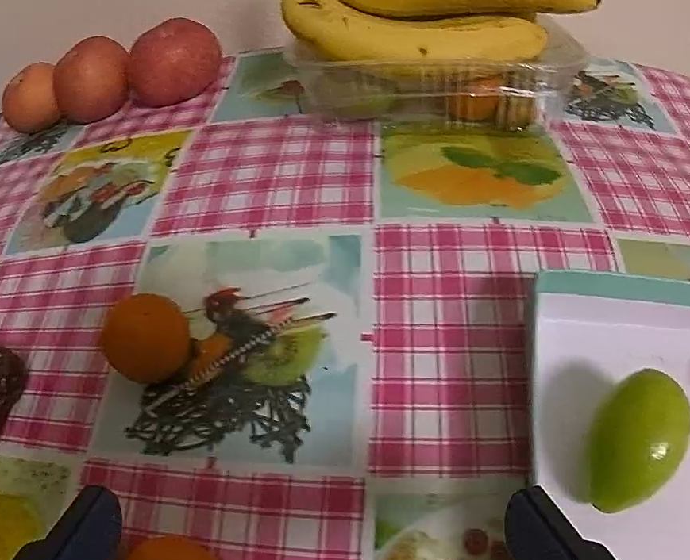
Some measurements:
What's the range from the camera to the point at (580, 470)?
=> 158 millimeters.
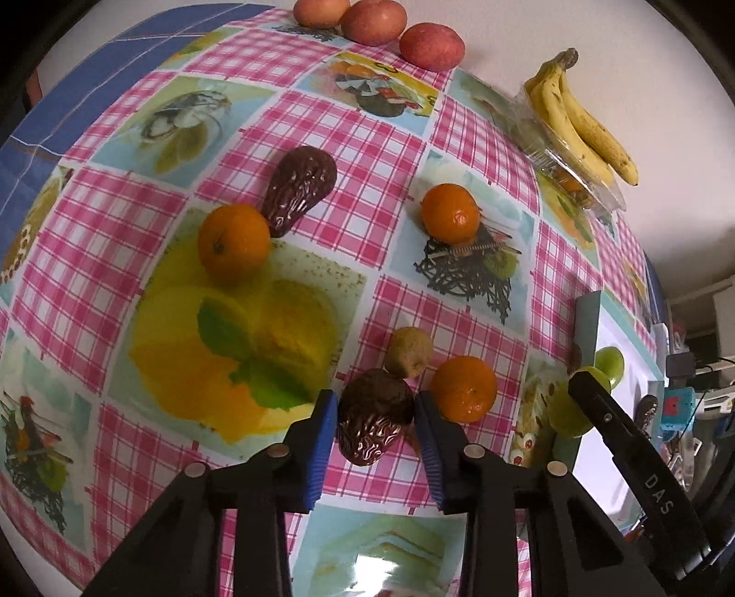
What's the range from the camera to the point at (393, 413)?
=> 109 millimeters.
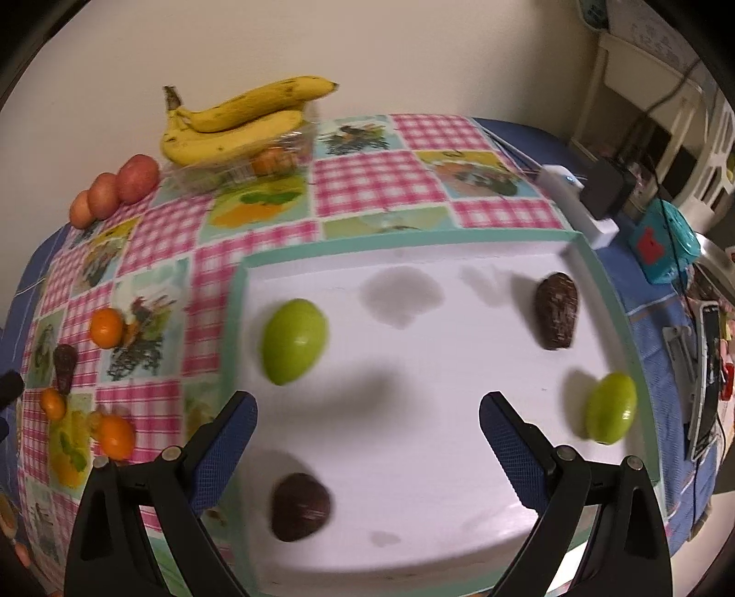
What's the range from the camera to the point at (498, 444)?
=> 86 millimeters.
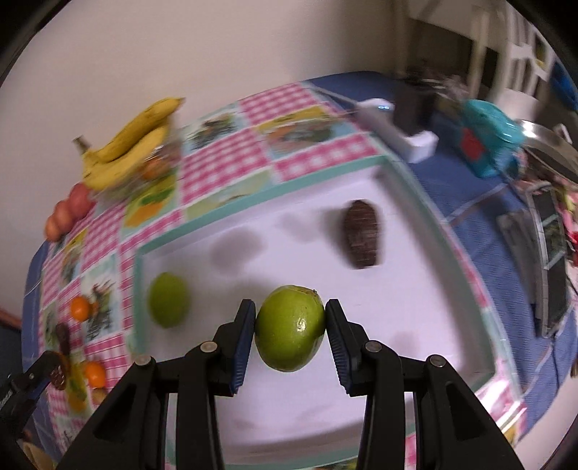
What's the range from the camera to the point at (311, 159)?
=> 240 millimeters.
